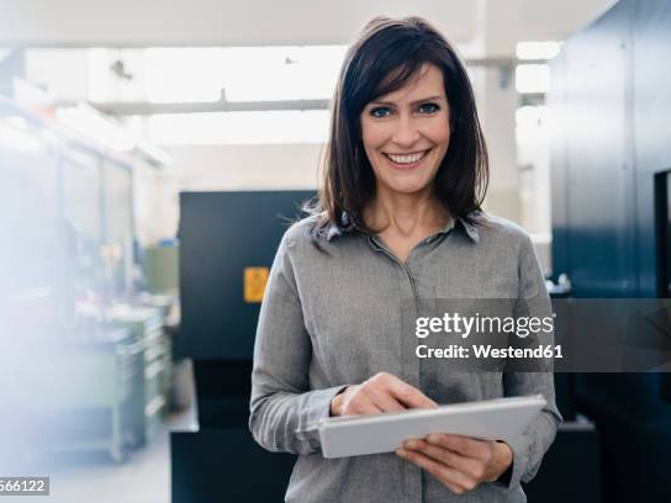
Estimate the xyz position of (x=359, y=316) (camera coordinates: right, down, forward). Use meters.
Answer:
(0.04, 0.11, 1.04)

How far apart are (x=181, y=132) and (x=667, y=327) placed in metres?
9.62

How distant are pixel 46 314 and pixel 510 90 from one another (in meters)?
3.46

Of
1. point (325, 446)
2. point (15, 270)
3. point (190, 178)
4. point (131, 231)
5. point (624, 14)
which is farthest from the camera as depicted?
point (190, 178)

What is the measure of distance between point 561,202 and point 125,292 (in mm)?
4824

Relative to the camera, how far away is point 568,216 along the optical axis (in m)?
2.48

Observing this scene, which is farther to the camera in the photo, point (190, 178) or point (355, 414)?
point (190, 178)

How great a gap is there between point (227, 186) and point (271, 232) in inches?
347

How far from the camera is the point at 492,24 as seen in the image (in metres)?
3.82

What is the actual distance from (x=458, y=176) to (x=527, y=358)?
35 cm

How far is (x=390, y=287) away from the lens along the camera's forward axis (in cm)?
106

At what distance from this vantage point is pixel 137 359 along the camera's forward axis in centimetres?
458

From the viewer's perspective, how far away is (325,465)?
1.05m

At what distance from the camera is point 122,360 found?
422 centimetres

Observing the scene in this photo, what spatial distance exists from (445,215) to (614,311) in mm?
1043

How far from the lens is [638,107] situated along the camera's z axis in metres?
1.84

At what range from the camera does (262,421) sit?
1.06m

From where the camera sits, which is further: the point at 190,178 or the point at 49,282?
the point at 190,178

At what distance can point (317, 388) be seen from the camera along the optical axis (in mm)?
1076

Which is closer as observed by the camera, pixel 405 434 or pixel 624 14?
pixel 405 434

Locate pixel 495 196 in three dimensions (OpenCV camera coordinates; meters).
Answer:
(1.06, -0.36, 4.11)

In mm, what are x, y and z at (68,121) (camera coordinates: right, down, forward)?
(-1955, -952, 4508)

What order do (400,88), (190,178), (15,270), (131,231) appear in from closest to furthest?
1. (400,88)
2. (15,270)
3. (131,231)
4. (190,178)
